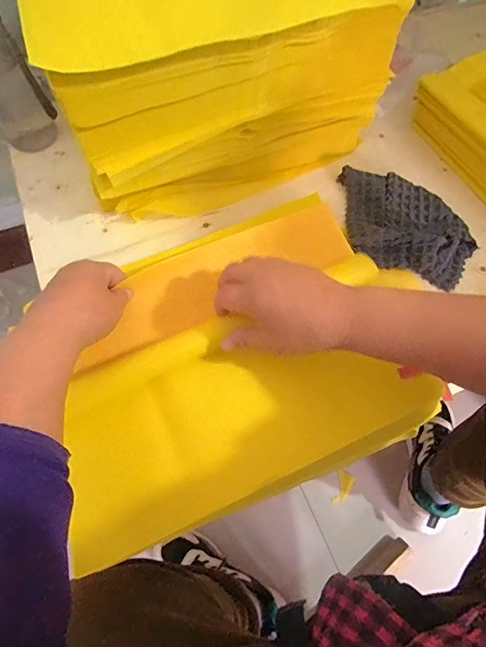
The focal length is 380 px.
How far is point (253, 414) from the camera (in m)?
0.355
